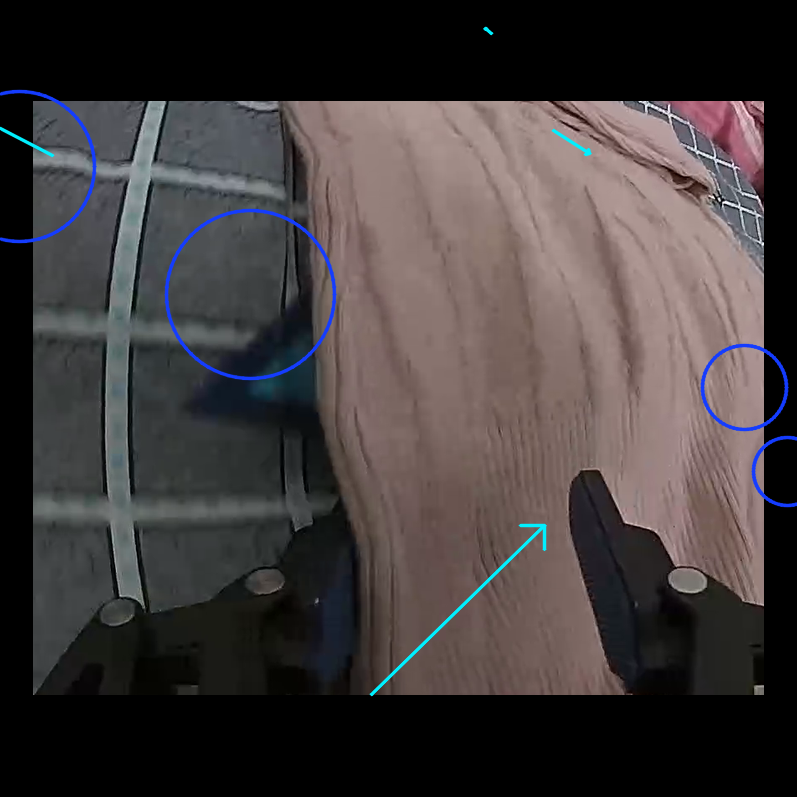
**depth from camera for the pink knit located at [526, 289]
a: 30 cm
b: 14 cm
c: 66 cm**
b

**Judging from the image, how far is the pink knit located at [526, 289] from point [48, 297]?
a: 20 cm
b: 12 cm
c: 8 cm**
b

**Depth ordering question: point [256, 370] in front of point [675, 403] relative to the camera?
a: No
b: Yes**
b

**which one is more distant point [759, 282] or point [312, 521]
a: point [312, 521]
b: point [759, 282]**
b

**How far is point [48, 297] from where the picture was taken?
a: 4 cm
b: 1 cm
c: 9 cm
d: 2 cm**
c

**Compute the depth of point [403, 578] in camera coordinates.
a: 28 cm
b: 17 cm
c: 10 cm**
c

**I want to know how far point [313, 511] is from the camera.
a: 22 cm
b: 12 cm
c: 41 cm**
b

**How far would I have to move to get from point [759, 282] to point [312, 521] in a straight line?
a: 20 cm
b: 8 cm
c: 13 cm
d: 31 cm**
d

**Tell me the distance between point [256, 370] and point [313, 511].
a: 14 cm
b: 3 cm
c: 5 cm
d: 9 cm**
b

